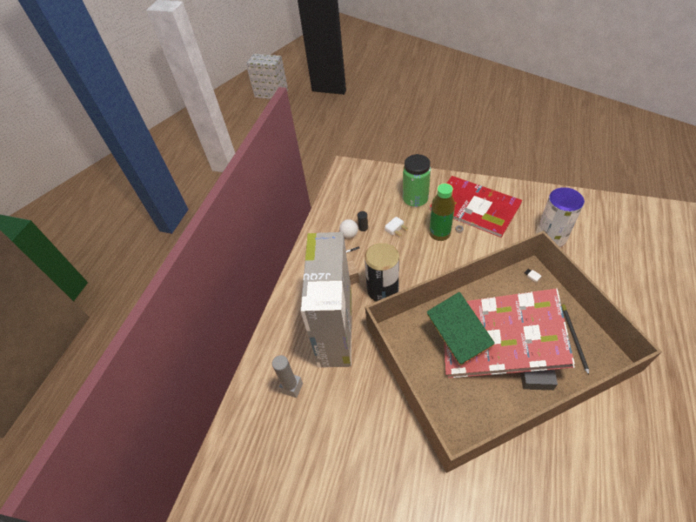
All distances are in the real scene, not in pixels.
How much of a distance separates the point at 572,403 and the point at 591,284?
227mm

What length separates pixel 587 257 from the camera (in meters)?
0.97

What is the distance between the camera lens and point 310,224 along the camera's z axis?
3.599 ft

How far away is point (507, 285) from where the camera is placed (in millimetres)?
945

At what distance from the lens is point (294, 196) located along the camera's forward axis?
131.1 cm

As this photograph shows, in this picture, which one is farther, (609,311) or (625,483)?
(609,311)

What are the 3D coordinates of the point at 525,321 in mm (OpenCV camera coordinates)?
(315, 108, 820)

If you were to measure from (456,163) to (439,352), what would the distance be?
186.2 cm

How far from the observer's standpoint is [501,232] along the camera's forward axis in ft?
3.35

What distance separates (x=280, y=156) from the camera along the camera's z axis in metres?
1.17

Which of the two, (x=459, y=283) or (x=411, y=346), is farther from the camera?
(x=459, y=283)

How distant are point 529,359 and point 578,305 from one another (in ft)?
0.68

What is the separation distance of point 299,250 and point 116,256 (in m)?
1.66

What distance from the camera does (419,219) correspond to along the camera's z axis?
107.9cm

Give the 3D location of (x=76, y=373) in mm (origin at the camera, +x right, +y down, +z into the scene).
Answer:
(-1140, 474, 1938)

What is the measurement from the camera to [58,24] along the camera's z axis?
1569 millimetres

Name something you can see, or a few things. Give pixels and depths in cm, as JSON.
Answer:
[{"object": "charger", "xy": [395, 226], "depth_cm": 104.6}, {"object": "box", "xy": [327, 299], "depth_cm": 71.7}, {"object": "bottle", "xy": [442, 213], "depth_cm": 96.4}, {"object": "block", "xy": [538, 380], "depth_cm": 79.3}]

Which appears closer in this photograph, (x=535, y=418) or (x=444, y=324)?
(x=535, y=418)
